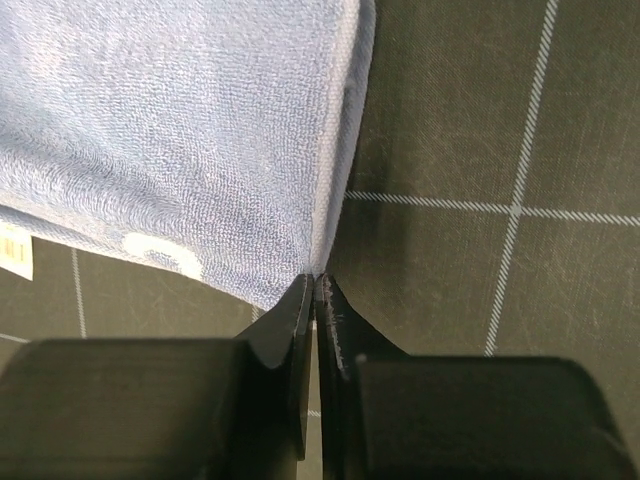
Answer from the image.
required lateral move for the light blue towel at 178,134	left
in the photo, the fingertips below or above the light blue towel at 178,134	below
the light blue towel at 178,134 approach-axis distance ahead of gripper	5.4 centimeters
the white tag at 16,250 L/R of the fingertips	left
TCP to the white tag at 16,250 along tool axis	5.5 centimeters
